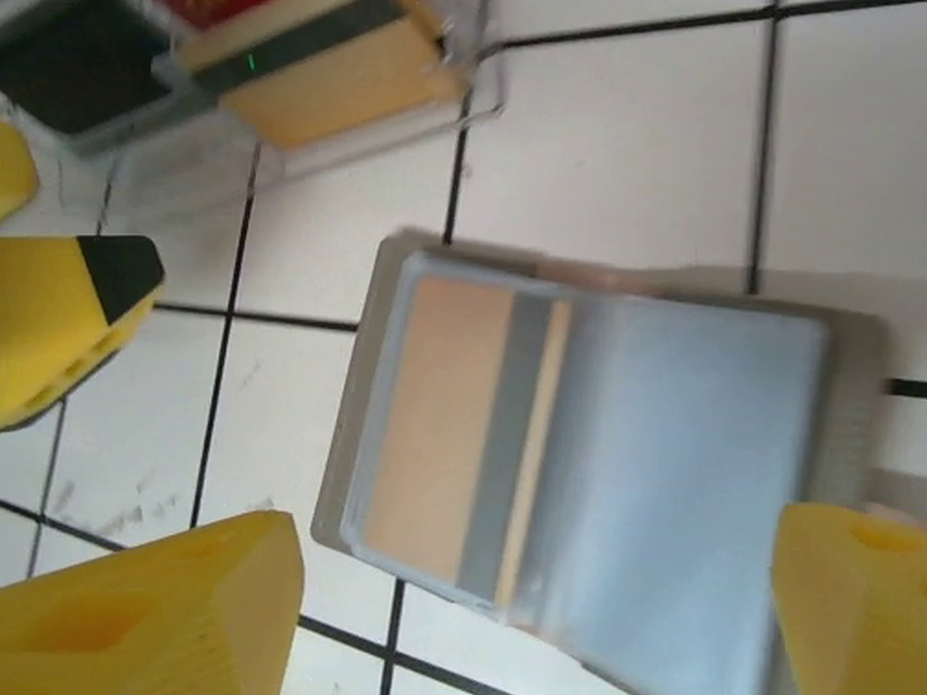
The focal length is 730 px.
(1) Vertical direction only, in the image: which way is the orange-tan card at 438,427 from the black card at 59,61, up or down?
Solution: down
(2) Horizontally in the photo, is the path from the black card at 59,61 to the orange-tan card at 438,427 to the right or to the left?
Solution: right
(3) To place the orange-yellow card at 328,61 at the black card at 59,61, which direction across the image would it travel, left or right?
Solution: left
